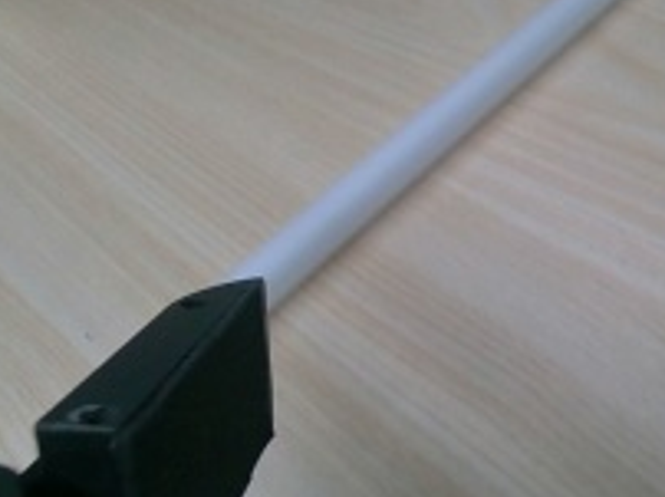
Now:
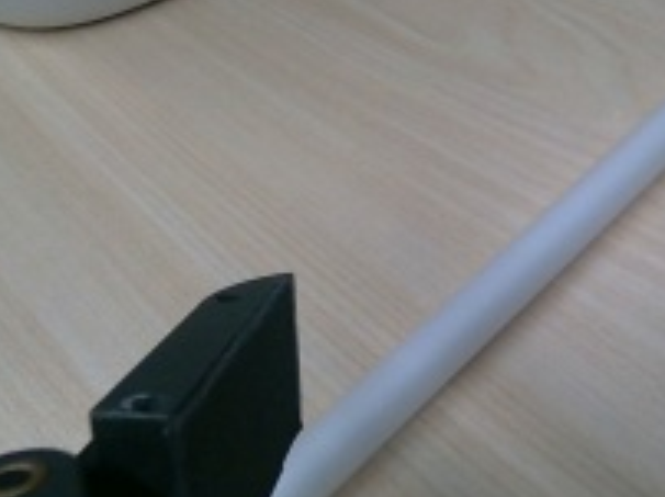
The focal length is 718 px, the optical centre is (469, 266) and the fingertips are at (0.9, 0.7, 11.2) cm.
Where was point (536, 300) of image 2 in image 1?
[410, 190]
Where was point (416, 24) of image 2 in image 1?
out of view
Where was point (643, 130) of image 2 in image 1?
[508, 41]
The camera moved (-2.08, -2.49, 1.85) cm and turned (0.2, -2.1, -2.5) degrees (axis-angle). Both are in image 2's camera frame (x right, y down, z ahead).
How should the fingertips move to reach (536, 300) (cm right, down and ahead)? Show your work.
Same point in image 1: (410, 190)
Lens distortion: small
With the camera's turn undone = (410, 190) rotated by (-0.2, 2.1, 2.5) degrees = (440, 191)
Disparity in y = 191 − 300 = -109 px
Pixels from centre = 191 − 266 = -75 px
Depth = (focal length × move down − pixels from centre × move ahead) / disparity = (718 × (-2.49) − (-75) × 1.85) / (-109) = (-1787.82 − (-138.75)) / (-109) = -1649.07 / (-109) = 15.1 cm
Right of the camera = (x − centre x) × depth / focal length = (536 − 469) × 15.1 / 718 = 1.4 cm
Down from the camera = (y − centre y) × depth / focal length = (300 − 266) × 15.1 / 718 = 0.7 cm
Offset = (right, down, depth) − fingertips = (1.4, 0.7, 15.1) − (0.9, 0.7, 11.2) = (0.5, 0.0, 3.9) cm
Between the fingers? no
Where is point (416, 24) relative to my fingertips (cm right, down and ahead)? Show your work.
Same point in image 1: out of view, so can't triangulate
Estimated depth ≈ 20.6 cm
Right of the camera = (x − centre x) × depth / focal length = (416 − 469) × 20.6 / 718 = -1.5 cm
Down from the camera = (y − centre y) × depth / focal length = (24 − 266) × 20.6 / 718 = -6.9 cm
Offset = (right, down, depth) − fingertips = (-1.5, -6.9, 20.6) − (0.9, 0.7, 11.2) = (-2.4, -7.6, 9.4) cm
Between the fingers? no
